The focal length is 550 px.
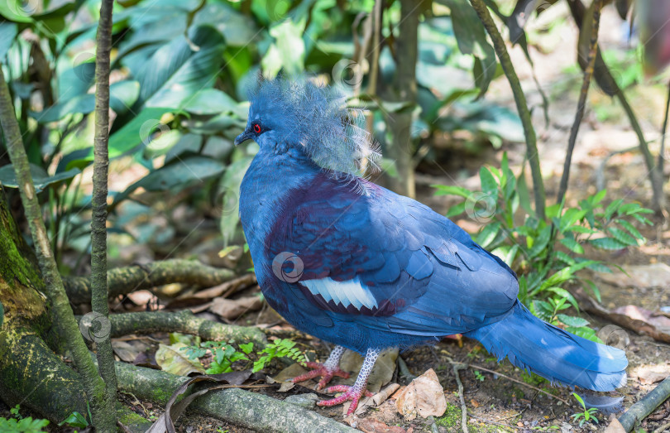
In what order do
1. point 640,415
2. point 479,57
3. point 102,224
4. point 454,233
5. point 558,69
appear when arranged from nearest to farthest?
point 102,224 → point 640,415 → point 454,233 → point 479,57 → point 558,69

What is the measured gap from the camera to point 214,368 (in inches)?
95.7

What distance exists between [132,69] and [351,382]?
2.72 m

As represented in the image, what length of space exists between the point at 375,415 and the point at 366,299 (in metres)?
0.47

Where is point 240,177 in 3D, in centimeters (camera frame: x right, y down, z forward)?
(-59, -24, 344)

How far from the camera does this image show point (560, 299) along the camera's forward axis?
263 cm

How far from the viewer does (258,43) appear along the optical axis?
14.6 feet

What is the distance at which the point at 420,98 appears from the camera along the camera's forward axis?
489cm

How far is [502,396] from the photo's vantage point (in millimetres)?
2344

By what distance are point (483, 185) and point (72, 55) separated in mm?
4092

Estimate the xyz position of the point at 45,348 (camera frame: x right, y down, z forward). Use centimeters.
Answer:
(-113, 52, 215)

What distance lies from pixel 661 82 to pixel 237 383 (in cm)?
475

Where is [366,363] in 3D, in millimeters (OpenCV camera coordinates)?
(135, 640, 2387)

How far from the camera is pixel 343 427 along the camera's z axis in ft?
6.42

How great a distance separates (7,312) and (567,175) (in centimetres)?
273

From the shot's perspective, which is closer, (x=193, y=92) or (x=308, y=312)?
(x=308, y=312)

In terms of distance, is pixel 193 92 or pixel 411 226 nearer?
pixel 411 226

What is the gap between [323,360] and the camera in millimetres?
2738

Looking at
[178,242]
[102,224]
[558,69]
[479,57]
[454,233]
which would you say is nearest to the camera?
[102,224]

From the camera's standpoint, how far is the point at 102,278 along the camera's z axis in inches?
67.7

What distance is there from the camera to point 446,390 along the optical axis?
2.38 m

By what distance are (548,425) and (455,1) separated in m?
2.21
